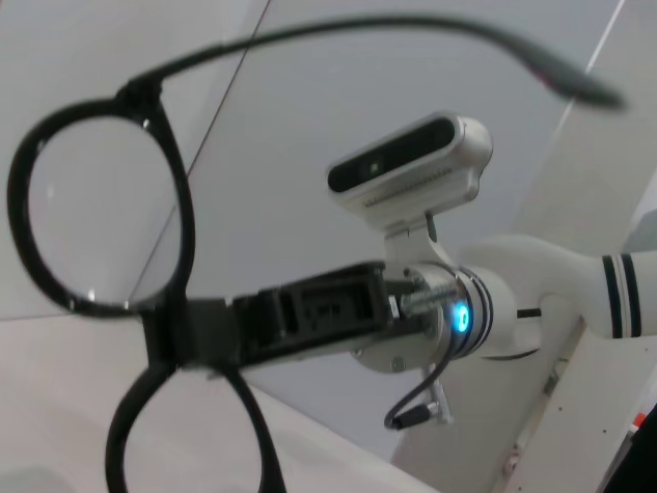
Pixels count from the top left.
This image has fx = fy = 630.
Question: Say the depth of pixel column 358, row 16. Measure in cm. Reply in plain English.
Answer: Seen from the camera, pixel column 358, row 16 lies at a depth of 77.1 centimetres.

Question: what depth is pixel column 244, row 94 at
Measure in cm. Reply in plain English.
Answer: The z-distance from the camera to pixel column 244, row 94 is 79.9 centimetres.

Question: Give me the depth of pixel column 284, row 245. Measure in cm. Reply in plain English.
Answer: Pixel column 284, row 245 has a depth from the camera of 78.1 centimetres.

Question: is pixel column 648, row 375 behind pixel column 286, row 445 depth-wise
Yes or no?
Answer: Yes.

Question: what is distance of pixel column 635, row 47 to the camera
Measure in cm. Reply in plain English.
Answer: Along the camera's viewing axis, pixel column 635, row 47 is 181.4 centimetres out.

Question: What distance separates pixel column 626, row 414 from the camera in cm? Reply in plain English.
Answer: Pixel column 626, row 414 has a depth from the camera of 163.0 centimetres.

